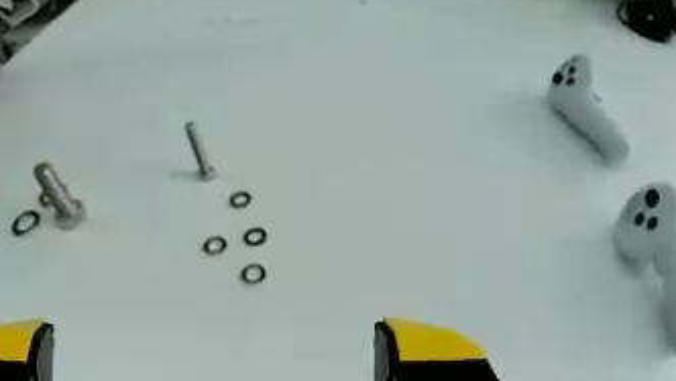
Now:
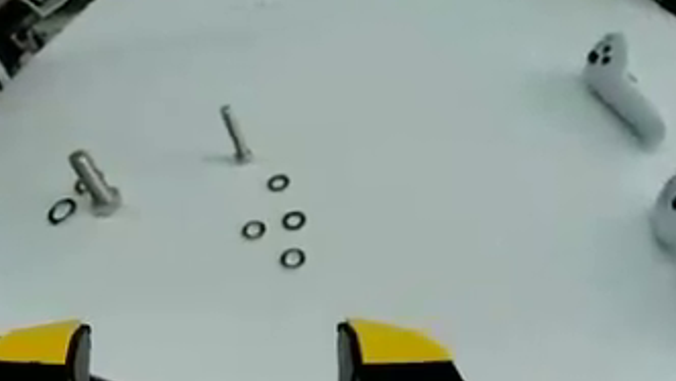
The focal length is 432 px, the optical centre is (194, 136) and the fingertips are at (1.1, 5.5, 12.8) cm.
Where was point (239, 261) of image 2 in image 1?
[199, 277]
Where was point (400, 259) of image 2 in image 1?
[361, 275]
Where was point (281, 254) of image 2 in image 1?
[242, 270]
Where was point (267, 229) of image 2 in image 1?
[228, 244]
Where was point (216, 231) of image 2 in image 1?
[178, 246]
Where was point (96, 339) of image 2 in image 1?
[60, 350]
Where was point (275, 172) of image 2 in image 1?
[238, 188]
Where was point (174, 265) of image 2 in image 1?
[136, 279]
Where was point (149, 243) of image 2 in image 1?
[113, 257]
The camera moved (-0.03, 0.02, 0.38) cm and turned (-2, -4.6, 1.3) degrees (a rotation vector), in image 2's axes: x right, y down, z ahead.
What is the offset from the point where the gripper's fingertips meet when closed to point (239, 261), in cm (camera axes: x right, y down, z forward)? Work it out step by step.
Same point in image 1: (199, 277)
Lens distortion: small
Corrected for the turn = (199, 277) rotated by (2, 4.6, -1.3) degrees = (237, 261)
Shift in x = 237 − 239 = -2 px, too small to triangulate
Depth ≈ 31.9 cm
Right of the camera ≈ 3.4 cm
Down from the camera ≈ 9.6 cm
From the fingertips = (right, down, depth) − fingertips = (3.4, 9.6, 31.9) − (1.1, 5.5, 12.8) = (2.3, 4.1, 19.1) cm
Between the fingers? no
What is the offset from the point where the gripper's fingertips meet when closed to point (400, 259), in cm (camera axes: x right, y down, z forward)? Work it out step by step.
Same point in image 1: (361, 275)
Lens distortion: too large to triangulate
Depth ≈ 27.0 cm
Right of the camera ≈ 14.4 cm
Down from the camera ≈ 8.7 cm
From the fingertips = (right, down, depth) − fingertips = (14.4, 8.7, 27.0) − (1.1, 5.5, 12.8) = (13.3, 3.2, 14.2) cm
Between the fingers? no
